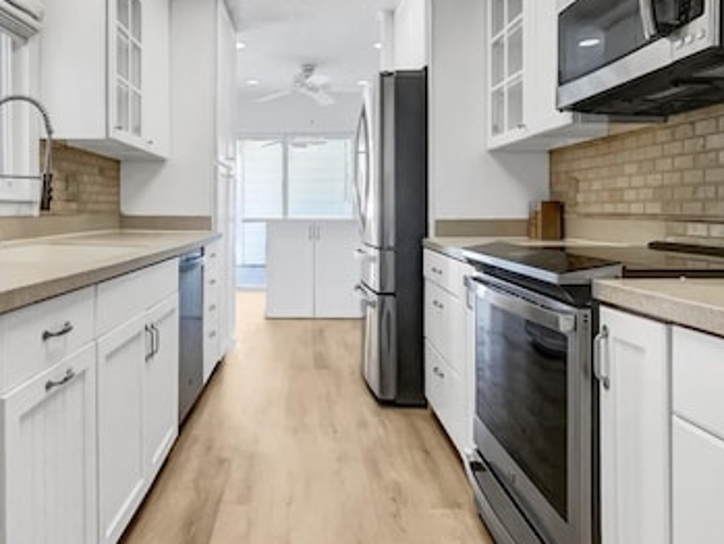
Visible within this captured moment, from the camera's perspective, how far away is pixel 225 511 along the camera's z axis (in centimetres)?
219

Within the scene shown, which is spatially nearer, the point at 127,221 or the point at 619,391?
the point at 619,391

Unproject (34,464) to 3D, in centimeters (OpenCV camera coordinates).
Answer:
(-66, 38, 120)

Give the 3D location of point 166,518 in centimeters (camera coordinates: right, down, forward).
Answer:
(-67, 84, 212)

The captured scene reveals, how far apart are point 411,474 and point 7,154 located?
7.12ft

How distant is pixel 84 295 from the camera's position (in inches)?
57.9

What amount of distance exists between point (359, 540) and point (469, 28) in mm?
2674

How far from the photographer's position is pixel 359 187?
3.88 metres

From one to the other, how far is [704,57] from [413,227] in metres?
2.02

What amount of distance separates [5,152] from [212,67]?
1.83 m

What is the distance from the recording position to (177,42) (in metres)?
4.02

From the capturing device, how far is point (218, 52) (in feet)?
13.6

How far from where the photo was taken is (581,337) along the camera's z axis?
4.70 feet

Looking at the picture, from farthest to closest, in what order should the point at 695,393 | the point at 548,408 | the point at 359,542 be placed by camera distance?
1. the point at 359,542
2. the point at 548,408
3. the point at 695,393

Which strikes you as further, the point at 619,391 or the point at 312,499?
the point at 312,499

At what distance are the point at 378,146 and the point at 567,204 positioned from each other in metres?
1.02

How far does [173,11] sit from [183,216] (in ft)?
4.58

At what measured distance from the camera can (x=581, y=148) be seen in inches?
122

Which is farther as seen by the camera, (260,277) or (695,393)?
(260,277)

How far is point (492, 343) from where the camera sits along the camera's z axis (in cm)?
203

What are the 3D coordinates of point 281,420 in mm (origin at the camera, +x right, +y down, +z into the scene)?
(-425, 747, 3189)

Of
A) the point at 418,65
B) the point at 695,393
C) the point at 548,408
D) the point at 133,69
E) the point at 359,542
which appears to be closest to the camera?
the point at 695,393

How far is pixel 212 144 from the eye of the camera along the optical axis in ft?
13.2
